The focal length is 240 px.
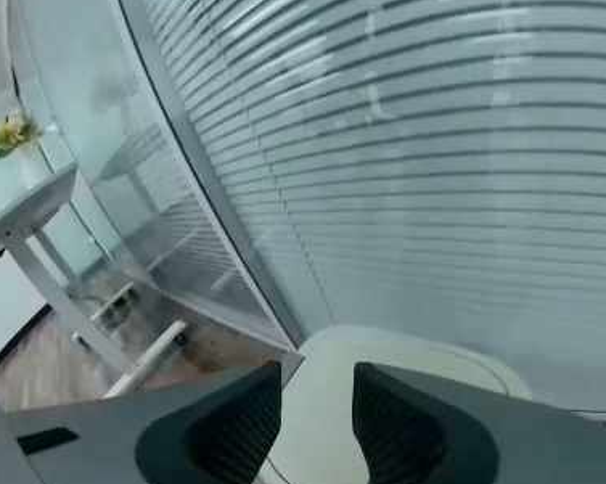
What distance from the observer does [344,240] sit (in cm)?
35.5

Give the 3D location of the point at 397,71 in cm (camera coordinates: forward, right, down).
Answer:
(18.0, 8.2, -15.4)

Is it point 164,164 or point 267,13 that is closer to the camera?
point 267,13

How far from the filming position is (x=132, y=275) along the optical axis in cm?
138.0

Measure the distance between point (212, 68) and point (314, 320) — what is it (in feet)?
1.741

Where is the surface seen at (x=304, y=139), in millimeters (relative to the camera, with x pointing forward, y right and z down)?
(282, 1, -126)

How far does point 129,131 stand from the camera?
0.475 m

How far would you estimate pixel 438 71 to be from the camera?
0.529 ft

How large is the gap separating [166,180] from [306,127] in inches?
15.47

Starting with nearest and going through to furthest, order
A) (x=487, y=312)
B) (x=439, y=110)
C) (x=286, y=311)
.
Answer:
(x=439, y=110) → (x=487, y=312) → (x=286, y=311)

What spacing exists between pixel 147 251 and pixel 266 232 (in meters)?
0.693

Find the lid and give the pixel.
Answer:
(429,356)

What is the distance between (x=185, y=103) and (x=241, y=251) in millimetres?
294

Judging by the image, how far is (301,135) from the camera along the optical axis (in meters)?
0.282

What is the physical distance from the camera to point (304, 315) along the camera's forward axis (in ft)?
1.883

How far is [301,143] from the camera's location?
0.290m

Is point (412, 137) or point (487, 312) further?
point (487, 312)

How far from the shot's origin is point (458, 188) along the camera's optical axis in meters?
0.215
